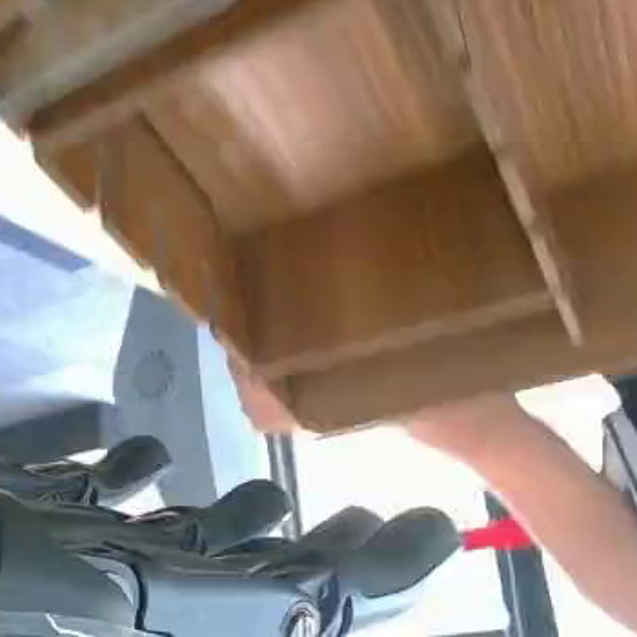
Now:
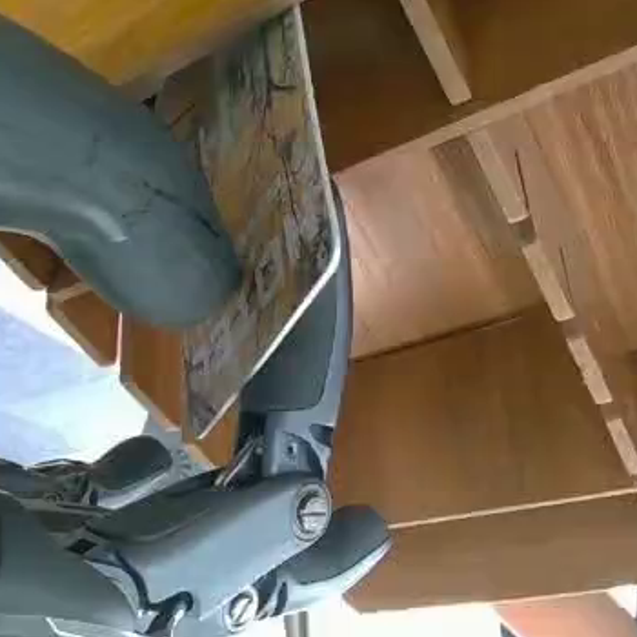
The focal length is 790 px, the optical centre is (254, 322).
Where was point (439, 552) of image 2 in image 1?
[396, 378]
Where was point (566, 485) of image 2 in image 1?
[496, 304]
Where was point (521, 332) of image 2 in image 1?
[454, 169]
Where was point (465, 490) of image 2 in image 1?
[412, 318]
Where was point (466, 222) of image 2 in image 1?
[401, 83]
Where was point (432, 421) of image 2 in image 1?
[382, 264]
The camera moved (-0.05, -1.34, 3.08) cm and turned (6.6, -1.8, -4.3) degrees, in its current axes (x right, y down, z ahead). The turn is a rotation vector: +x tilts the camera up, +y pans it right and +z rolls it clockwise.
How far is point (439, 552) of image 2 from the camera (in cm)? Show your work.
In image 1: (396, 378)
Lens distortion: small
Without the rotation = (396, 378) rotated by (-6.6, 1.8, 4.3) degrees = (416, 483)
Shift in y = 483 − 552 = -69 px
Pixels from centre = 483 − 322 = 161 px
Depth = (focal length × move down − pixels from centre × move ahead) / shift = (790 × (-1.34) − 161 × 3.08) / (-69) = (-1058.6 − 495.88) / (-69) = -1554.48 / (-69) = 22.5 cm
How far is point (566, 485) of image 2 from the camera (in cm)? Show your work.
In image 1: (496, 304)
Lens distortion: small
Without the rotation = (496, 304) rotated by (-6.6, 1.8, 4.3) degrees = (522, 415)
Shift in y = 415 − 485 = -70 px
Pixels from centre = 415 − 322 = 93 px
Depth = (focal length × move down − pixels from centre × move ahead) / shift = (790 × (-1.34) − 93 × 3.08) / (-70) = (-1058.6 − 286.44) / (-70) = -1345.04 / (-70) = 19.2 cm
